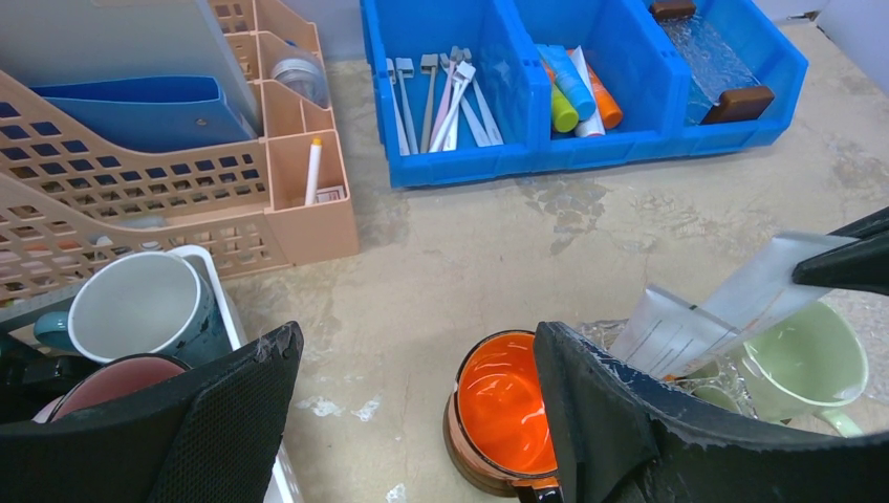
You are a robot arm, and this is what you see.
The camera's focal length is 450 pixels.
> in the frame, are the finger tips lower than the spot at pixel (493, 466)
nope
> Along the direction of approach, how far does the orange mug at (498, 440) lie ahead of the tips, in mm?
43 mm
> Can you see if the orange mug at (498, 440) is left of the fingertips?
nope
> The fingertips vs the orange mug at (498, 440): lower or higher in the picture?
higher
